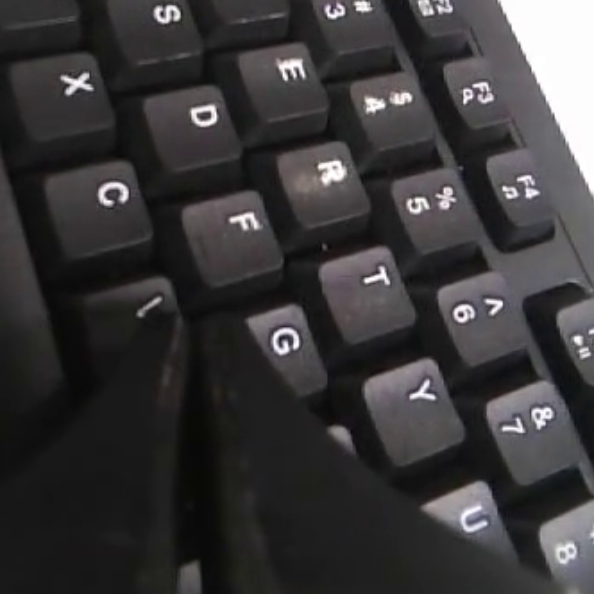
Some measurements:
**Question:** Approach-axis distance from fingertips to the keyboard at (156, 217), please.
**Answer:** The remaining forward travel before the fingers are even with the keyboard at (156, 217) is 0.025 m.

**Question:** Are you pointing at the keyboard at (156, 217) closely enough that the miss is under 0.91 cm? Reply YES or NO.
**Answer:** NO.

